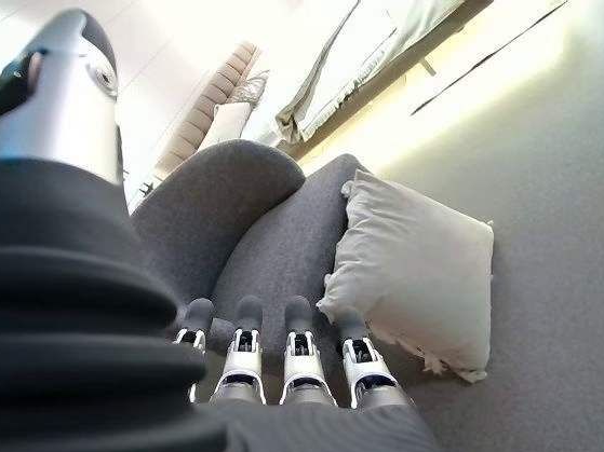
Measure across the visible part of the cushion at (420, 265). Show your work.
True span ~ 33.6 cm
Endpoints: (392, 340), (443, 205)
Apparent span = sqrt((443 - 392)**2 + (340 - 205)**2) = 144 px
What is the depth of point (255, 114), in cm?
251.7
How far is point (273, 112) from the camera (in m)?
1.839
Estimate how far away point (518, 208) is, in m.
0.841
